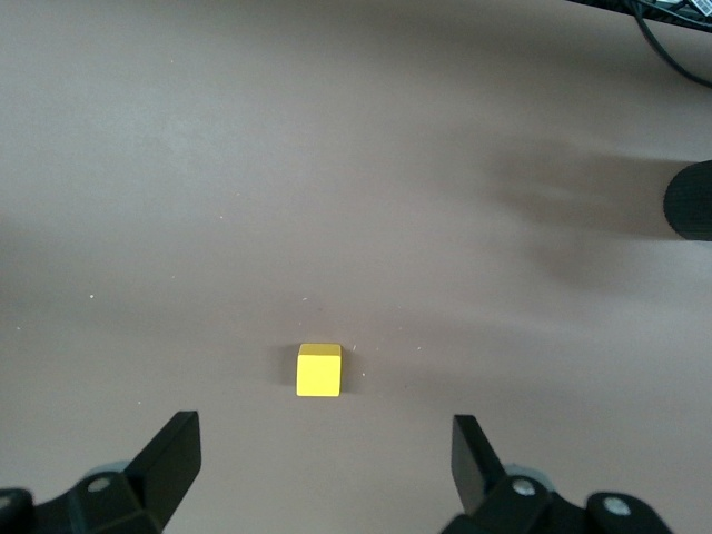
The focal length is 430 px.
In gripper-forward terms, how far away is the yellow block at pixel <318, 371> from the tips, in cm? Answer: 32 centimetres
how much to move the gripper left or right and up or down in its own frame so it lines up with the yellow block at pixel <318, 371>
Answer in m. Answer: 0.03 metres left, 0.09 metres down
